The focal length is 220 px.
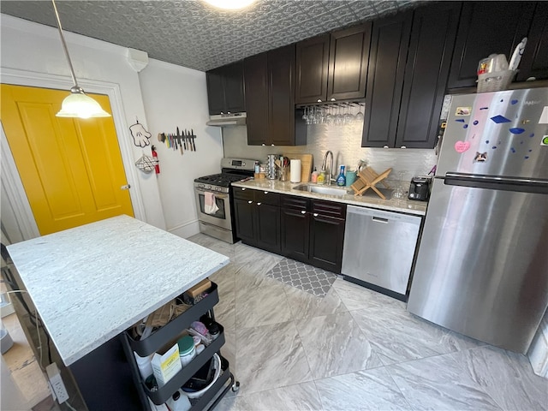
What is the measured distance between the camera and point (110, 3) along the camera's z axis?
1625 mm

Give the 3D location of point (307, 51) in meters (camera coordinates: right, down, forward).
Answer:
(0.36, -1.64, 2.31)

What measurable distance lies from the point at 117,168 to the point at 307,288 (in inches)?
102

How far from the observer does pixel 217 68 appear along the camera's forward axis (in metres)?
3.10

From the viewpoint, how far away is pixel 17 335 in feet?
4.54

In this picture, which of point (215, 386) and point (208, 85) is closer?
point (215, 386)

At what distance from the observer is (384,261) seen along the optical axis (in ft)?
6.90

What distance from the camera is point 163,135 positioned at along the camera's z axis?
2988 millimetres

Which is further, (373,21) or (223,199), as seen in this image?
(223,199)

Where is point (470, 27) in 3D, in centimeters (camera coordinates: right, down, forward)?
(144, -130, 159)

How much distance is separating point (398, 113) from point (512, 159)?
0.92 m

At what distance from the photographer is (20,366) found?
4.10 feet

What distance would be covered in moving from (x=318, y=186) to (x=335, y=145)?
1.81 ft

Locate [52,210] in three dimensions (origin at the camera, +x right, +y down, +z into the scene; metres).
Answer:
(-2.17, 0.05, 2.13)

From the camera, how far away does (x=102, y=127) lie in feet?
7.75

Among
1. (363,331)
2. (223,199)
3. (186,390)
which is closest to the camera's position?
(186,390)

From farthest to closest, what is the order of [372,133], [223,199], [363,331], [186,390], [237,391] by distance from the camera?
[223,199] > [372,133] > [363,331] > [237,391] > [186,390]

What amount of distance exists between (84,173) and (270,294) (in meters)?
2.35

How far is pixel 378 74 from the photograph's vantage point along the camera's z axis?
2.00 metres

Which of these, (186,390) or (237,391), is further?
(237,391)

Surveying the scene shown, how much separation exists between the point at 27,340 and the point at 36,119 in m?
1.85

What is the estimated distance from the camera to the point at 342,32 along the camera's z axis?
2078 millimetres

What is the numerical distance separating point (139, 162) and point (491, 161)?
3.35 metres
